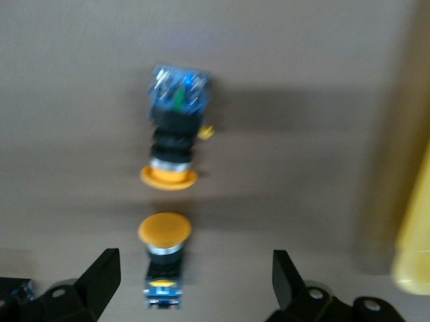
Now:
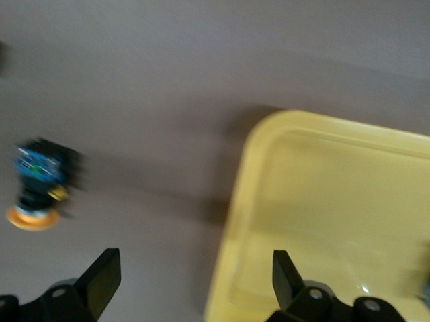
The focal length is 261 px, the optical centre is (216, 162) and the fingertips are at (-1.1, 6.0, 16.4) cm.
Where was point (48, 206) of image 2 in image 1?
[187, 156]
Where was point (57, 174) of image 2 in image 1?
[204, 100]
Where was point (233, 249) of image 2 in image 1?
out of view
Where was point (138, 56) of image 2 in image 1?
out of view
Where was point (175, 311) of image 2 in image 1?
[335, 276]
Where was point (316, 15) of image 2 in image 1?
out of view
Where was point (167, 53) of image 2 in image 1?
out of view
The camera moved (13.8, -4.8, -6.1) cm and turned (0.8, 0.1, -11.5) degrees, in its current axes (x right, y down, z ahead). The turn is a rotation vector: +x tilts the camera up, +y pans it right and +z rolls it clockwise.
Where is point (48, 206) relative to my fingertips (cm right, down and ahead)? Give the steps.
In image 1: (187, 156)
Lens distortion: small
Corrected for the turn = (187, 156) rotated by (-0.8, -0.1, 11.5) degrees = (188, 154)
Parallax in x = 188 − 48 = 140 px
Pixels from centre = 188 − 216 = -28 px
Depth = (focal length × move right − pixels from centre × move ahead) ÷ parallax = (261 × 13.8 − (-28) × (-6.1)) ÷ 140 = (3601.8 − 170.8) ÷ 140 = 3431 ÷ 140 = 24.5 cm
Right of the camera ≈ -16.0 cm
Down from the camera ≈ 4.3 cm
Offset = (right, down, depth) − fingertips = (-16.0, 4.3, 24.5) − (-1.1, 6.0, 16.4) = (-14.9, -1.7, 8.1) cm
Between the fingers? no
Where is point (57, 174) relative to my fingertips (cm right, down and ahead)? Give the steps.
In image 1: (204, 100)
Lens distortion: small
Corrected for the turn = (204, 100) rotated by (-0.8, -0.1, 11.5) degrees = (216, 103)
Parallax in x = 216 − 57 = 159 px
Pixels from centre = 216 − 216 = 0 px
Depth = (focal length × move right − pixels from centre × move ahead) ÷ parallax = (261 × 13.8 − 0 × (-6.1)) ÷ 159 = (3601.8 − 0) ÷ 159 = 3601.8 ÷ 159 = 22.7 cm
Right of the camera = (x − centre x) × depth ÷ focal length = (57 − 216) × 22.7 ÷ 261 = -13.8 cm
Down from the camera = (y − centre y) × depth ÷ focal length = (174 − 162) × 22.7 ÷ 261 = 1.0 cm
Offset = (right, down, depth) − fingertips = (-13.8, 1.0, 22.7) − (-1.1, 6.0, 16.4) = (-12.7, -5.0, 6.3) cm
Between the fingers? no
